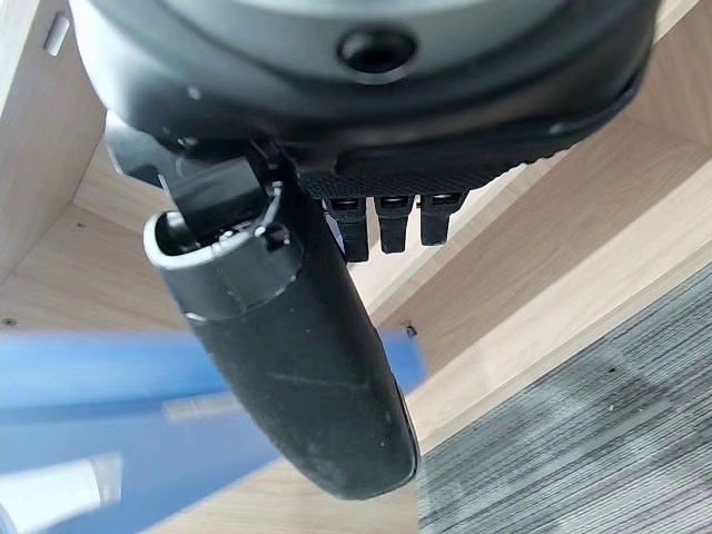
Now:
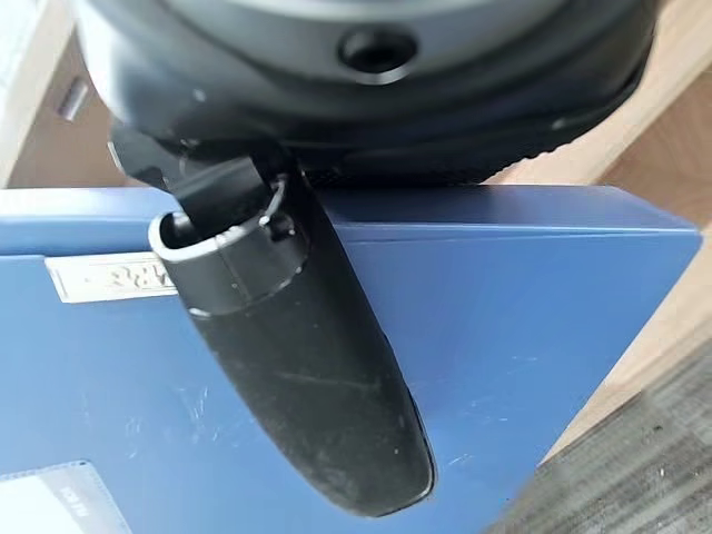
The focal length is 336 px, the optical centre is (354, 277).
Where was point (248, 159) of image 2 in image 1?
on the gripper
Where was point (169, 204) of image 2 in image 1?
on the gripper
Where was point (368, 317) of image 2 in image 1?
on the gripper
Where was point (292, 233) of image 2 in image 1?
on the gripper
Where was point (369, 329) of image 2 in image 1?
on the gripper
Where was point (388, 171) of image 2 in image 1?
on the gripper
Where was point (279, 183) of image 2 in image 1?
on the gripper
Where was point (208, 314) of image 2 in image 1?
on the gripper
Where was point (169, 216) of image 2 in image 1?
on the gripper
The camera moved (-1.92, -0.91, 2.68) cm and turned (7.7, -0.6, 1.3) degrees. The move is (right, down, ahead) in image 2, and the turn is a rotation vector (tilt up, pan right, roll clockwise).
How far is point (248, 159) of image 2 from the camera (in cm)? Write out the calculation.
Same point in image 1: it moves with the camera, so can't triangulate
Depth: about 5.6 cm
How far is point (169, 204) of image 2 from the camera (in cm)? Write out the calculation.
Same point in image 1: it moves with the camera, so can't triangulate
Depth: about 7.2 cm
